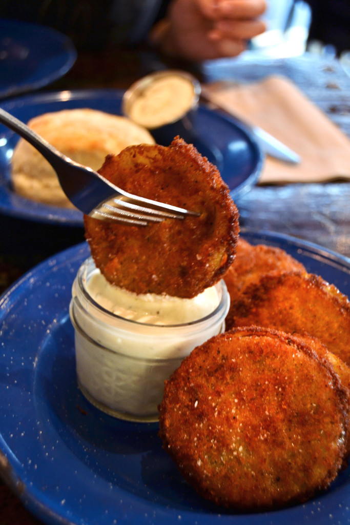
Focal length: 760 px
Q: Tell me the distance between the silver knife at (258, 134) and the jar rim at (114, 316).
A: Straight line: 13.0 inches.
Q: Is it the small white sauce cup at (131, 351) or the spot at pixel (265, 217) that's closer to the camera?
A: the small white sauce cup at (131, 351)
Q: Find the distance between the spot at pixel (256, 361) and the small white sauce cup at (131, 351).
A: approx 2.1 inches
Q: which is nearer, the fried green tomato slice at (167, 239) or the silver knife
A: the fried green tomato slice
